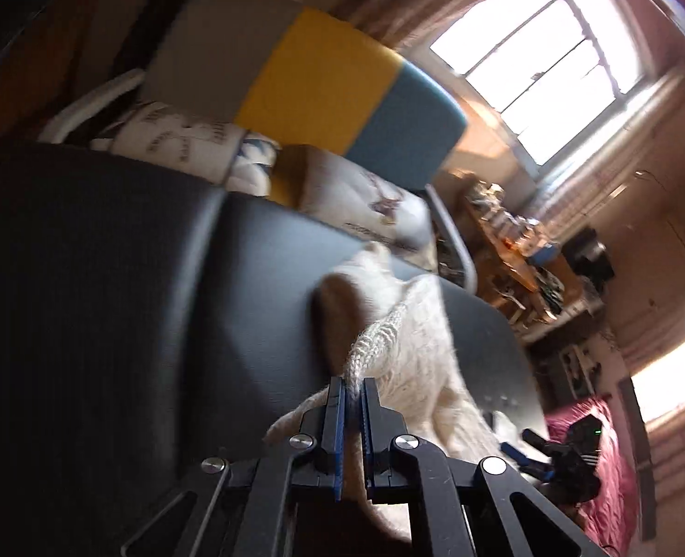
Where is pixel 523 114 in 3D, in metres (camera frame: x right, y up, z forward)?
(0.956, 0.922, 1.128)

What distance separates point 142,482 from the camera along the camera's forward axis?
153mm

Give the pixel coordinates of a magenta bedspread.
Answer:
(614, 478)

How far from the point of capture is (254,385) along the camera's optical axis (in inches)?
10.94

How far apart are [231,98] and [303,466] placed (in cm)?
91.8

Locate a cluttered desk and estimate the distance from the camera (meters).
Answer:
(522, 252), 1.482 meters

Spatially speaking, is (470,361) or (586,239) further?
(586,239)

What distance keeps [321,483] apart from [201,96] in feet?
3.091

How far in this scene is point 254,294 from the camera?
34.6cm

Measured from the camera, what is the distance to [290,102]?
2.445 feet

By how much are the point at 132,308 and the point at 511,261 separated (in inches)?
57.19

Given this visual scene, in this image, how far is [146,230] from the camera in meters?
0.303

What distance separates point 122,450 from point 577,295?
2545 millimetres

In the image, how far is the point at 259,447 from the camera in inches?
9.39

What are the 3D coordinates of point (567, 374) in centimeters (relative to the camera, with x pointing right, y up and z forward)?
(218.3, -86.2, 200.7)

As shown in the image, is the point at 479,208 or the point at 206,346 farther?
the point at 479,208

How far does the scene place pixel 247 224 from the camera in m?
0.411

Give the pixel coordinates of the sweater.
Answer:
(411, 355)

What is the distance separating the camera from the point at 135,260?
0.273 m

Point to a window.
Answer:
(544, 67)

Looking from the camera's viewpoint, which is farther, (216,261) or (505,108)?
(505,108)
